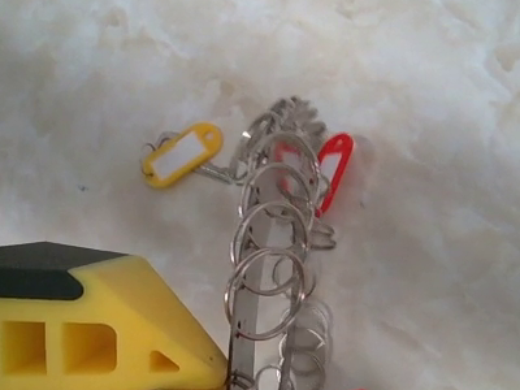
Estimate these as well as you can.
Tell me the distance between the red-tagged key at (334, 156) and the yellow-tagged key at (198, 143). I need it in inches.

Estimated: 3.0 inches.

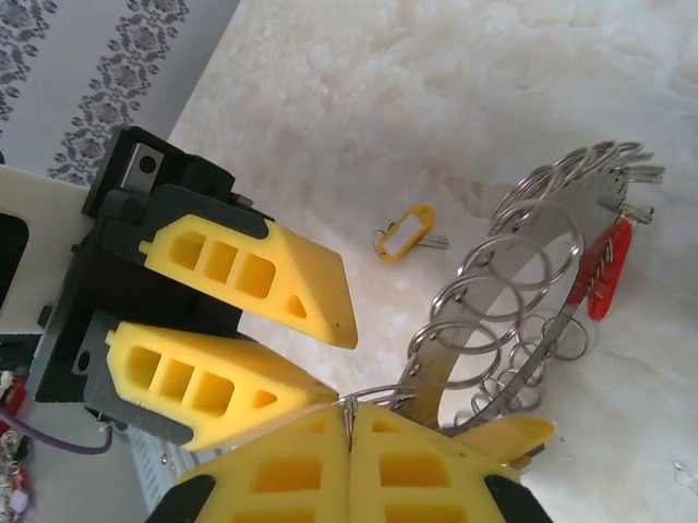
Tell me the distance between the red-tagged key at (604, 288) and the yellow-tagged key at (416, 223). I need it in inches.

Estimated: 4.9 inches.

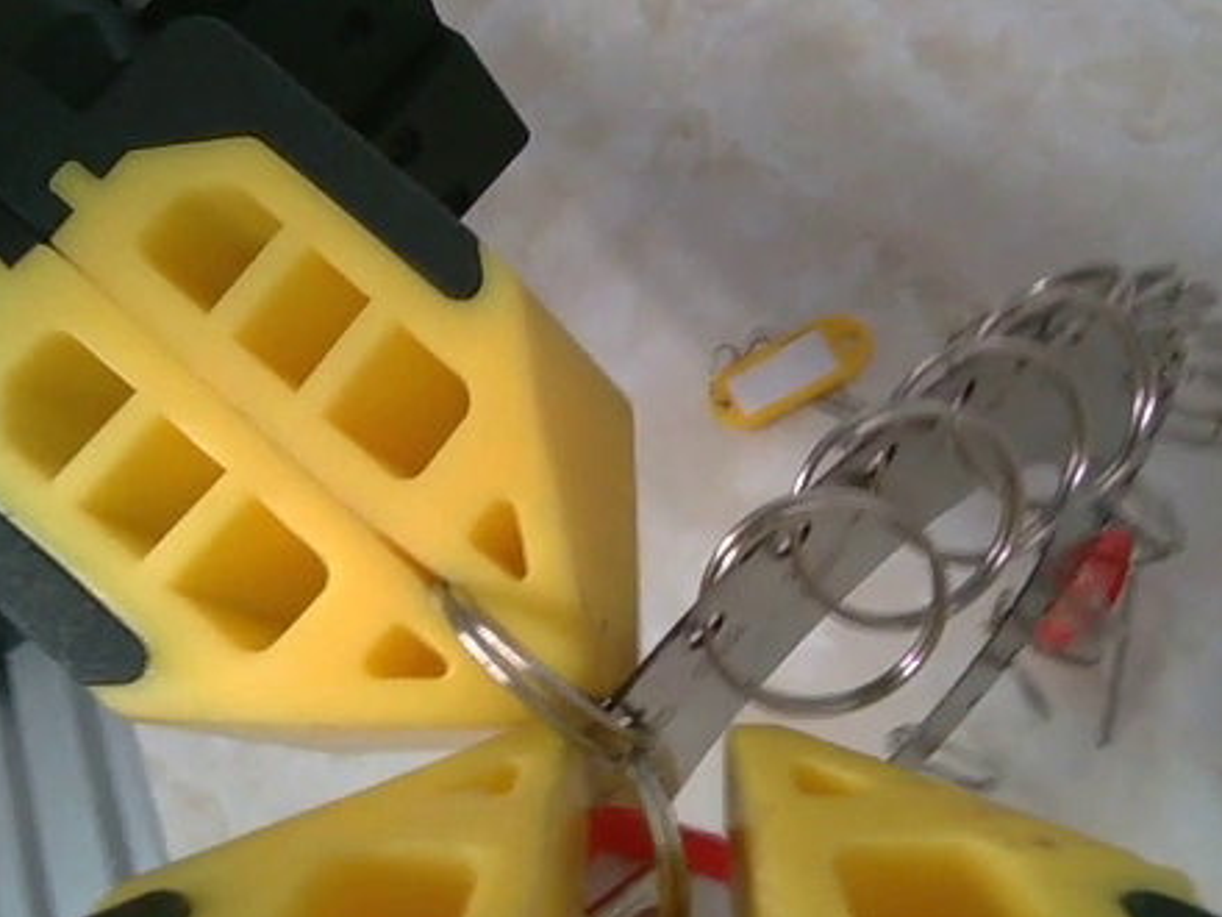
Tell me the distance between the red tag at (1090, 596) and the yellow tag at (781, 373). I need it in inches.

Estimated: 3.9 inches.

